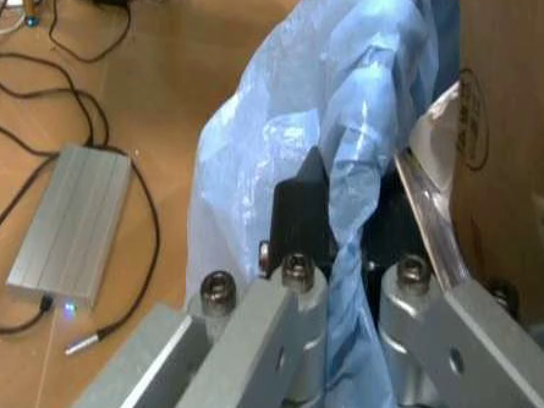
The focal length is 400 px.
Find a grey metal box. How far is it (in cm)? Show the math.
Pixel: (62, 254)
Opposite edges: (36, 213), (112, 235)
Apparent size = √((112 - 36)² + (235 - 213)²) = 79 px
True size ≈ 13.9 cm
Depth = focal length × true size / apparent size = 400 × 13.9 / 79 = 70.4 cm
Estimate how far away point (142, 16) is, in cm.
114.2
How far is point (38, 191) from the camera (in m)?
0.800
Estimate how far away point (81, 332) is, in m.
0.692
